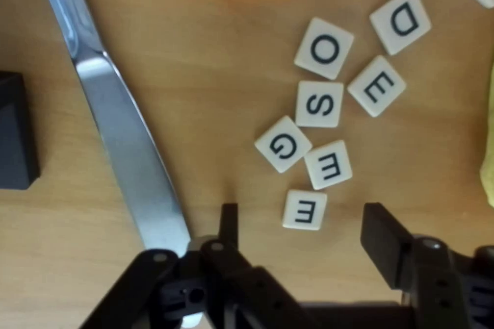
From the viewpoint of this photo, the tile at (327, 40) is 14 cm away.
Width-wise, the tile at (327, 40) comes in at 2 cm.
